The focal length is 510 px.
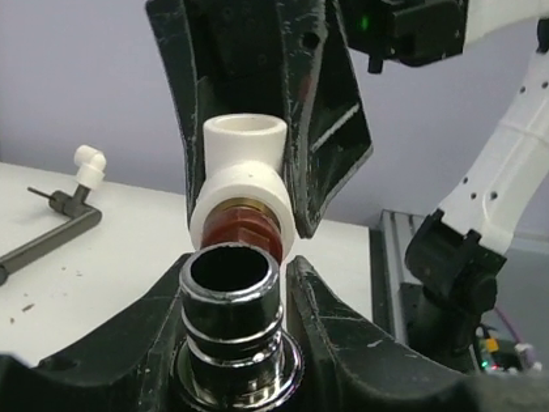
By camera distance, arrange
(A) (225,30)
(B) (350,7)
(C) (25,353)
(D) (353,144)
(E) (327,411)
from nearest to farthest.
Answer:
(E) (327,411)
(A) (225,30)
(D) (353,144)
(B) (350,7)
(C) (25,353)

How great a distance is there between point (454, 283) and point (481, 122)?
0.370 meters

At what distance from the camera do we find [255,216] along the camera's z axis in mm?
164

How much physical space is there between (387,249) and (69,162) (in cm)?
58.0

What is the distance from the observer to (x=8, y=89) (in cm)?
86.8

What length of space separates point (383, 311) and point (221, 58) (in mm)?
483

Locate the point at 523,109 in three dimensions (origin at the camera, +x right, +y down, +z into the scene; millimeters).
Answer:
(233, -91, 493)

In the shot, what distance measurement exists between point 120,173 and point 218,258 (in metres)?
0.857

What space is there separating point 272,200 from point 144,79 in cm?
71.4

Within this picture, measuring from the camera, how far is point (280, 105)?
0.715ft

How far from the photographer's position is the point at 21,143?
0.912 m

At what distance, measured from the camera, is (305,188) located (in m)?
0.204

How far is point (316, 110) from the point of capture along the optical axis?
0.237 metres

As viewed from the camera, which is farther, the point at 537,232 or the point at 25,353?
the point at 537,232

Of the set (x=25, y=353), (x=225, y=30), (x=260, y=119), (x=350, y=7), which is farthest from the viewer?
(x=25, y=353)

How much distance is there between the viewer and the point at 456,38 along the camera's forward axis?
1.126 feet

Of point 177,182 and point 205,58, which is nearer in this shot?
point 205,58

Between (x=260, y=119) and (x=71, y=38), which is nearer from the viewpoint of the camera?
(x=260, y=119)

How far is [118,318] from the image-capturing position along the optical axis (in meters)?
0.096

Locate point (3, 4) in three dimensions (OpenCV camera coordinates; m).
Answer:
(-0.445, -0.331, 0.800)

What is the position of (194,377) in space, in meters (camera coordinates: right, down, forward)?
(-0.015, 0.031, 0.092)

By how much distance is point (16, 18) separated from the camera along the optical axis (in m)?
0.807

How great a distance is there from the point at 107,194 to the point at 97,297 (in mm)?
270
